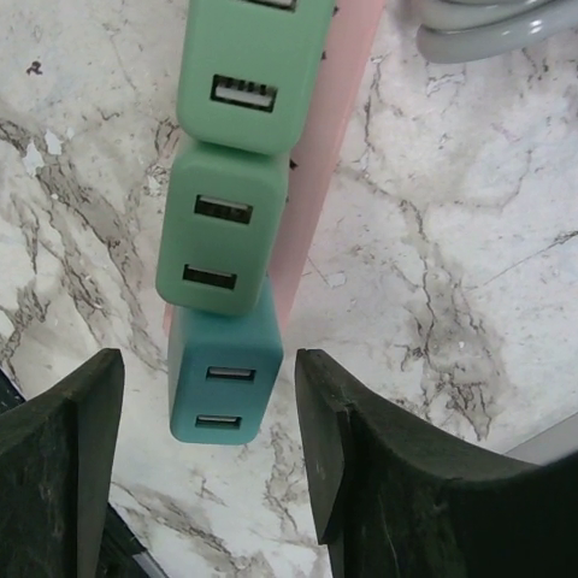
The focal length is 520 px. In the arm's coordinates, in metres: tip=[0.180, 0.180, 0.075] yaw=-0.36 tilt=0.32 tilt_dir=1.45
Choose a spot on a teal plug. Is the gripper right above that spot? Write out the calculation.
Teal plug: pixel (225, 352)
Spot straight below the gripper: (211, 356)
Gap right in the image: about 0.005 m
Gap up in the image: about 0.015 m
Image right, in the arm's axes = (cos(yaw), sin(yaw)) = (cos(-0.36), sin(-0.36)) = (0.936, -0.352)
Image up, in the arm's axes = (-sin(yaw), cos(yaw)) = (0.352, 0.936)
Move = gap right * image right + gap up * image up = 0.005 * (0.936, -0.352) + 0.015 * (0.352, 0.936) = (0.010, 0.012) m
Goal = tip + move = (0.180, 0.180) + (0.010, 0.012) = (0.190, 0.192) m
Length of the move = sqrt(0.010^2 + 0.012^2) = 0.016 m
Lined up (within 0.02 m)? 0.016 < 0.02, so yes
